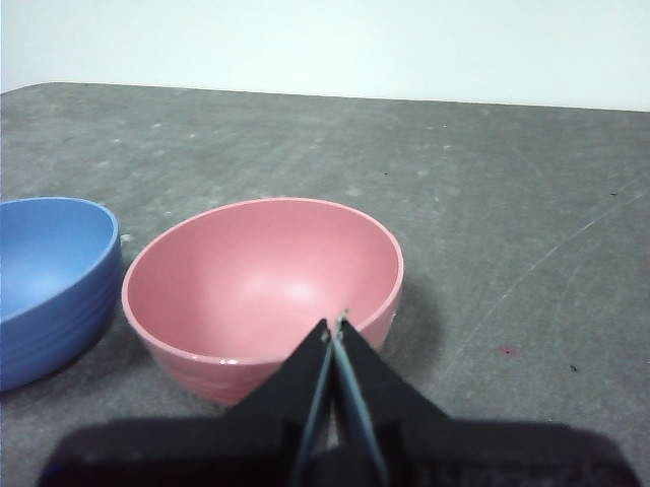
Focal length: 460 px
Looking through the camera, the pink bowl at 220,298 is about 30.7 cm away.
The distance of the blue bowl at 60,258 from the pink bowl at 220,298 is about 12.9 cm.
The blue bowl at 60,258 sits 33.6 cm from the camera.
